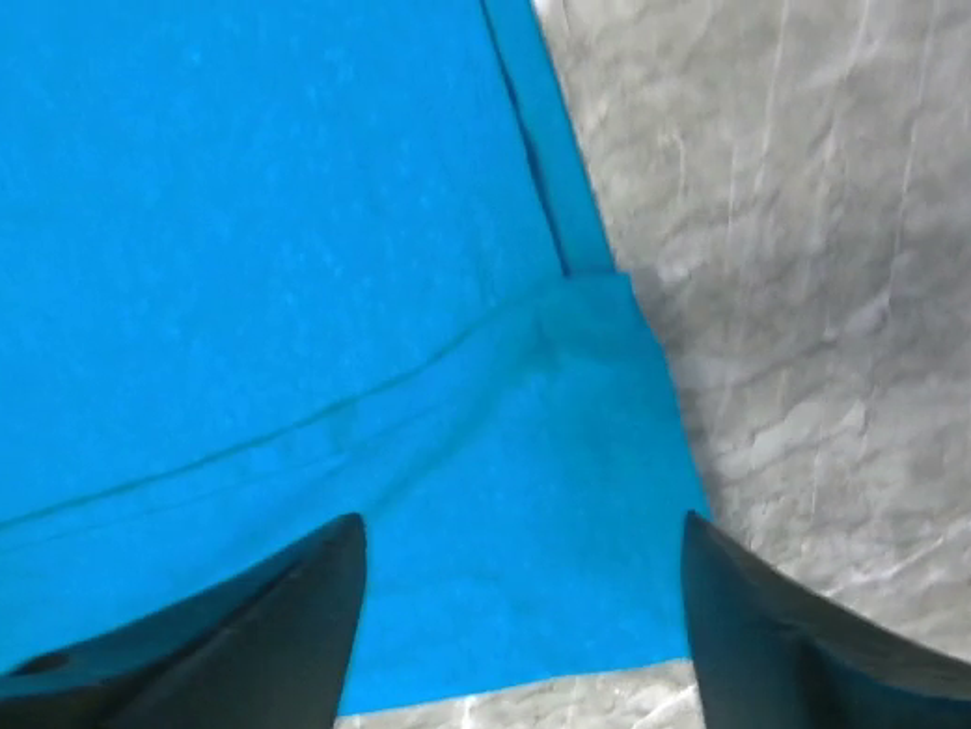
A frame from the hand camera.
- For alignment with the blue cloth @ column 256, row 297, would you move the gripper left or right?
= left
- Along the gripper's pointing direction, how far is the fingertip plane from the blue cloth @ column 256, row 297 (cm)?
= 8
